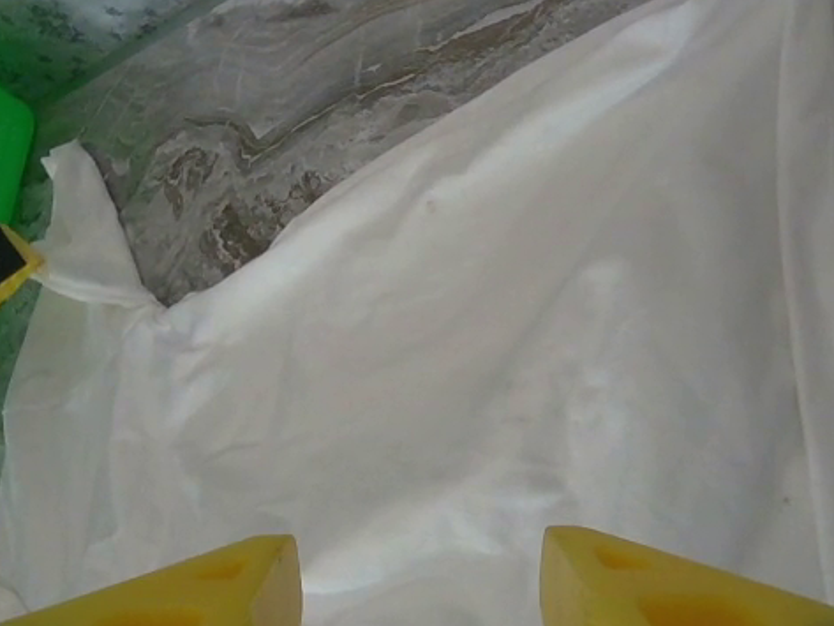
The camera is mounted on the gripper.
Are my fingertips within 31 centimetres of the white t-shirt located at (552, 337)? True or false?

true

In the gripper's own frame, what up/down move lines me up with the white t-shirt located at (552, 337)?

5.1 centimetres down

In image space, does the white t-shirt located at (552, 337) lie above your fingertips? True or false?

true

